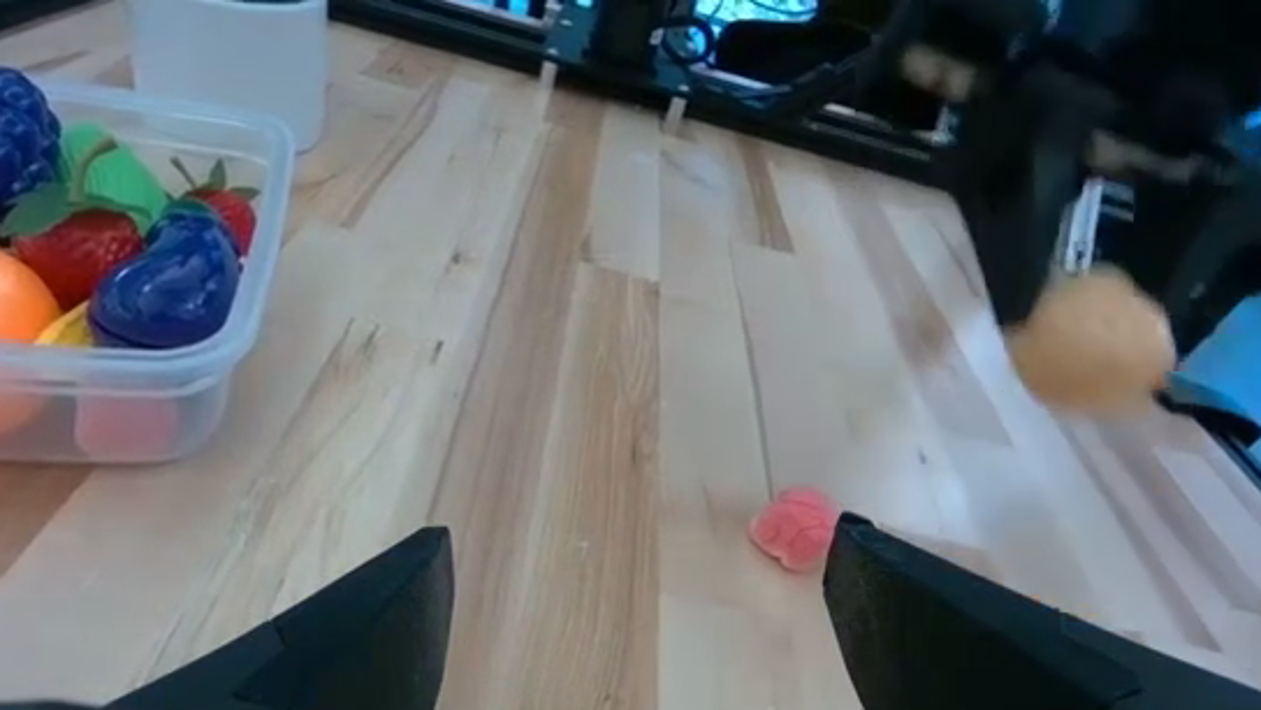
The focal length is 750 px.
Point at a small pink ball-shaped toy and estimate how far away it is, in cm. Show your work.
Pixel: (793, 530)
Edge pixels: (773, 556), (830, 499)
Size in the image = √((830 − 773)² + (556 − 499)²) = 81 px
True size ≈ 2.8 cm
Depth = focal length × true size ÷ size in the image = 750 × 2.8 ÷ 81 = 25.9 cm
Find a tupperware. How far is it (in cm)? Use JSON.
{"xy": [86, 404], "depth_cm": 20.0}
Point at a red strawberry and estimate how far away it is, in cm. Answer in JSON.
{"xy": [77, 233], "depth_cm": 21.7}
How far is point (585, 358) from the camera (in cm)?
32.7
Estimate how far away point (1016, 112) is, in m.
0.246
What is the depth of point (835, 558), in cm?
10.5
